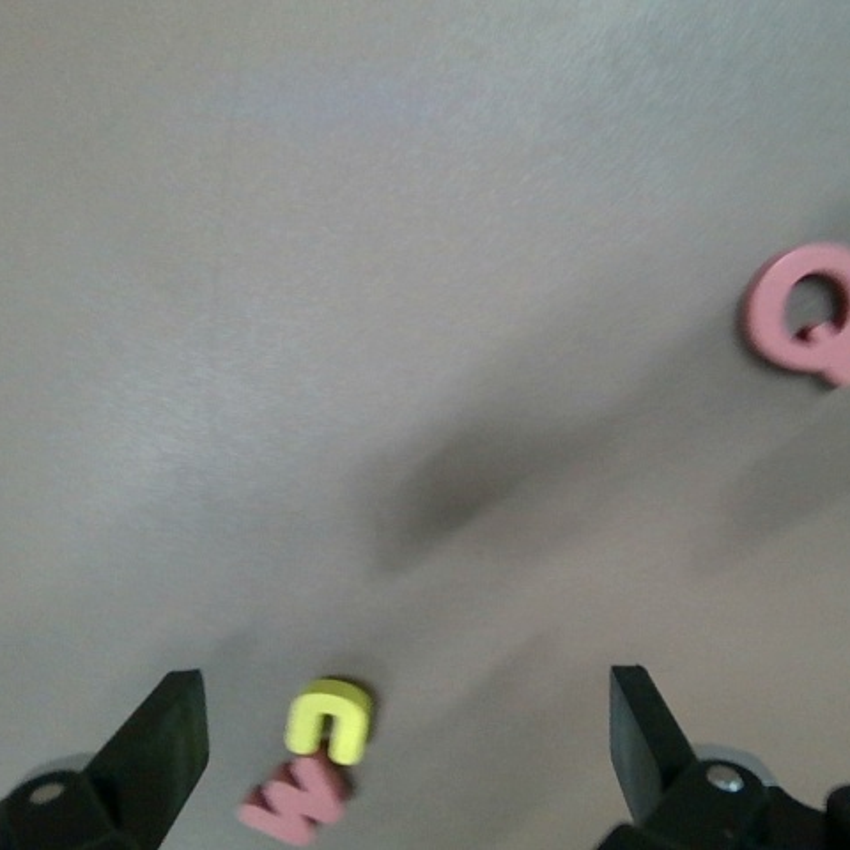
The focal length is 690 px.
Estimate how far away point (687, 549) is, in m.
0.201
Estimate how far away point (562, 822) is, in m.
0.224
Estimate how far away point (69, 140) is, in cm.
18.7
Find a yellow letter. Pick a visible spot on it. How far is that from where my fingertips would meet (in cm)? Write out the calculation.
Where the fingertips would meet: pixel (408, 677), depth ≈ 16.4 cm
Yellow letter: pixel (326, 698), depth ≈ 21.1 cm
Ahead = object depth − fingertip depth = 21.1 − 16.4 = 4.7 cm
Right of the fingertips ≈ -2.8 cm
Down from the fingertips ≈ 2.4 cm
Distance = √(ahead² + right² + down²) = √(4.7² + (-2.8)² + 2.4²) = 6.0 cm
